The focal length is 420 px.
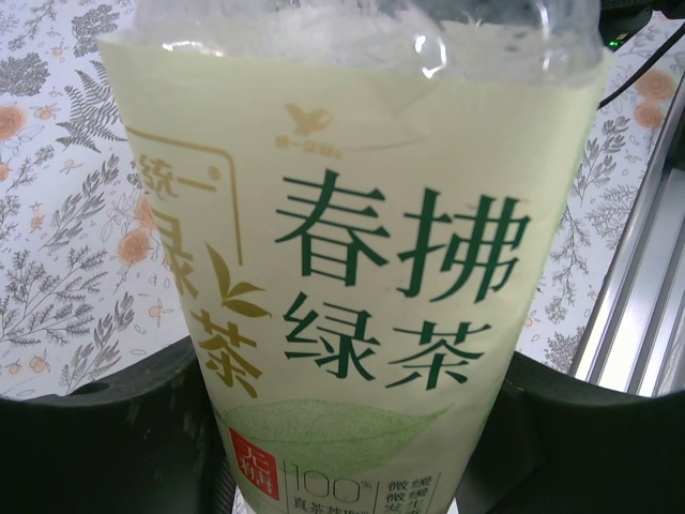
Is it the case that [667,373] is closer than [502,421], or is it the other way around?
[502,421]

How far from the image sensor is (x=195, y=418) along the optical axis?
0.09 meters

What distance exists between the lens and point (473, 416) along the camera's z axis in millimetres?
74

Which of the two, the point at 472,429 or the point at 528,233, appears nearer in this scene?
the point at 528,233

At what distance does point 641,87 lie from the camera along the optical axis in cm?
42.3

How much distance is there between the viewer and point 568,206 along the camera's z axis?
0.38 m

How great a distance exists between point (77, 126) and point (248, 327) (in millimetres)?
454

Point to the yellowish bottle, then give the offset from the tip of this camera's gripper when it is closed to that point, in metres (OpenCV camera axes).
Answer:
(353, 269), offset (0.001, -0.017, -0.096)

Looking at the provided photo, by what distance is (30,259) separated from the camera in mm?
370

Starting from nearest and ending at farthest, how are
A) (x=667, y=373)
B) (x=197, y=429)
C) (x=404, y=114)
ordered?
(x=404, y=114)
(x=197, y=429)
(x=667, y=373)

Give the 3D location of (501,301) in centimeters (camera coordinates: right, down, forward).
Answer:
(2.4, 0.6, 6.1)

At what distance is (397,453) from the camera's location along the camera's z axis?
2.79 inches

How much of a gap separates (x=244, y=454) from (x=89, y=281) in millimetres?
345

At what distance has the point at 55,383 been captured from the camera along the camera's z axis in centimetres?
33.5

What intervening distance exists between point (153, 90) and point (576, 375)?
37.3 centimetres

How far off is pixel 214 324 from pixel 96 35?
0.52 metres

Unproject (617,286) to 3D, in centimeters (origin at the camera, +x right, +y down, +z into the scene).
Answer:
(23.9, 2.4, 35.6)

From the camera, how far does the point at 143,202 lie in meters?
0.39
